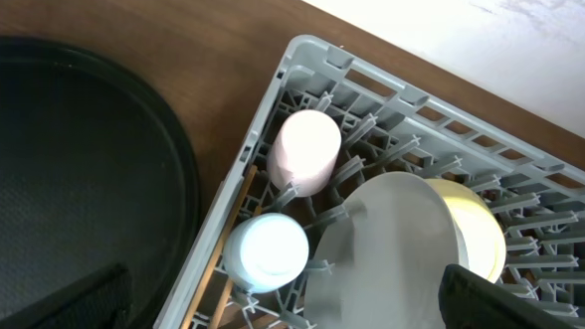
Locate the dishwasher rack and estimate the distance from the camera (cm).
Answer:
[368, 82], 40.0 cm

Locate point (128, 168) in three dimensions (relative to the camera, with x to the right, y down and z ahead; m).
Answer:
(-0.180, 0.004, 0.349)

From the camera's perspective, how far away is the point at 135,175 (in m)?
0.348

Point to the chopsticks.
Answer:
(230, 222)

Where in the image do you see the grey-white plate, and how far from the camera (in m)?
(387,251), 0.280 m

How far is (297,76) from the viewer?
1.295 ft

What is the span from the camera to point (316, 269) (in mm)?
345

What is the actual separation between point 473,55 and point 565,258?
0.302 meters

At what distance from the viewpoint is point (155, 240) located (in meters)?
0.334

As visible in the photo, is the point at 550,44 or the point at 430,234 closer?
the point at 430,234

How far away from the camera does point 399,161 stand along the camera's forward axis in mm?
432

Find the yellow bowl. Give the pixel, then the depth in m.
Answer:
(482, 231), 0.275 m

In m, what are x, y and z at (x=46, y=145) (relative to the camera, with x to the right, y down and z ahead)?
(-0.262, -0.020, 0.334)

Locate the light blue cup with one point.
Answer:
(266,251)

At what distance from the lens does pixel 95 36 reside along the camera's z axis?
1.282 feet

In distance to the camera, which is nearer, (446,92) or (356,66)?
(356,66)

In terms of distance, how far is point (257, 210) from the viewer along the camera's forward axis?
1.170 feet

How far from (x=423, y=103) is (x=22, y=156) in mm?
437

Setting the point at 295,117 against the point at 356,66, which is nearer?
the point at 295,117

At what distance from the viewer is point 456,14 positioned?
442mm

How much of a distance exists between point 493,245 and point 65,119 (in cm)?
44.3

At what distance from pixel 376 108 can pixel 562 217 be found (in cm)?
25.6

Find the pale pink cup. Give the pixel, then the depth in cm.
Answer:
(305, 149), 29.8 cm
